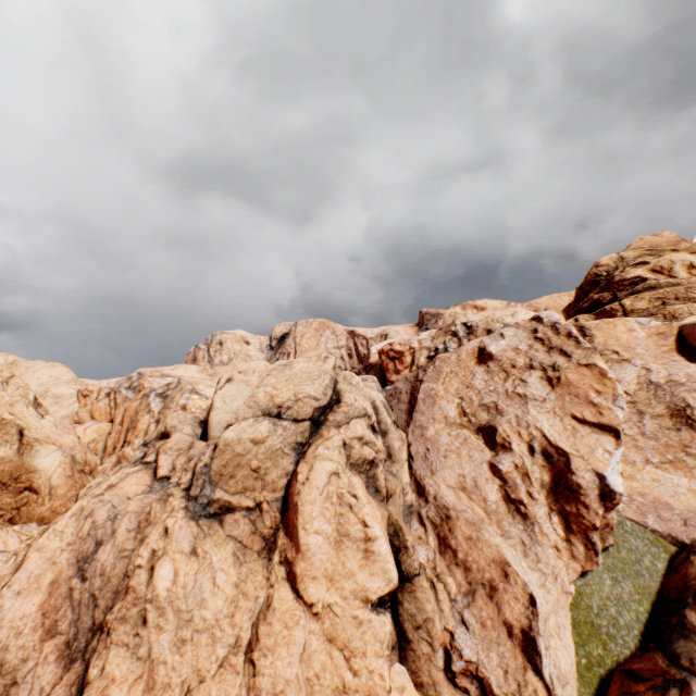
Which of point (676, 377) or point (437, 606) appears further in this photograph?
point (676, 377)

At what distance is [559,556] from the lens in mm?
7207

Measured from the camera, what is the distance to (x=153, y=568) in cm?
709

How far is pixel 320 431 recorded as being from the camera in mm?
8555

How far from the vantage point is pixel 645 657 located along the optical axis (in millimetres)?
5730

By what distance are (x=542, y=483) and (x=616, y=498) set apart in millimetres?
1319

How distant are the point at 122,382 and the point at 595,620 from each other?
7554cm

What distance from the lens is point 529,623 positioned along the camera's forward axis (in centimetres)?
630

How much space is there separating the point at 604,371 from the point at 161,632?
10.8 meters

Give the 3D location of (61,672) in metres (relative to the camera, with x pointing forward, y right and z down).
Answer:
(6.64, -5.47, 6.19)

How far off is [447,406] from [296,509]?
4.99m

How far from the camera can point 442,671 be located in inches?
260

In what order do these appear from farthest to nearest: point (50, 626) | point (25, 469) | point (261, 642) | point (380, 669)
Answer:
point (25, 469), point (50, 626), point (261, 642), point (380, 669)

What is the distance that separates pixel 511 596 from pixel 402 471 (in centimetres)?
340

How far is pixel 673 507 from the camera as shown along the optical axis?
7.84 meters

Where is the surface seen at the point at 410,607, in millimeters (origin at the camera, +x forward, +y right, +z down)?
(7285, 1309, 5430)

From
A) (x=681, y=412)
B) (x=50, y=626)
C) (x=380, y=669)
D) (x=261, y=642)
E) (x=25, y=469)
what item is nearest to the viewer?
(x=380, y=669)

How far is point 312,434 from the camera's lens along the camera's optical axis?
869 cm

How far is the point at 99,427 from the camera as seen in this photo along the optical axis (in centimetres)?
6069

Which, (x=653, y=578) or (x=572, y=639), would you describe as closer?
(x=572, y=639)

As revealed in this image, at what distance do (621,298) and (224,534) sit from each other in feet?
51.7

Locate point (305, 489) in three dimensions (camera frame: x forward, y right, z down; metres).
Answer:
(7.32, -0.90, 2.99)
